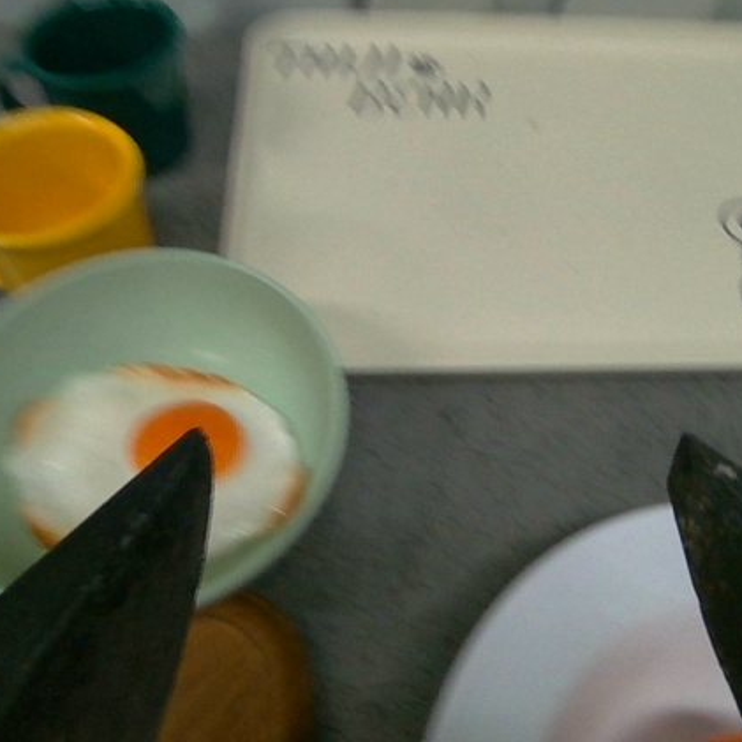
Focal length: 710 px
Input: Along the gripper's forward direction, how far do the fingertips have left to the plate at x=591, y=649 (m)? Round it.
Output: 0.06
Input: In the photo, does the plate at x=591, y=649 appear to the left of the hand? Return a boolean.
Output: false
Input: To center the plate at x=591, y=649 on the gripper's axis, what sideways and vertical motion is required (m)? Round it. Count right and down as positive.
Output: 0.06, 0.13
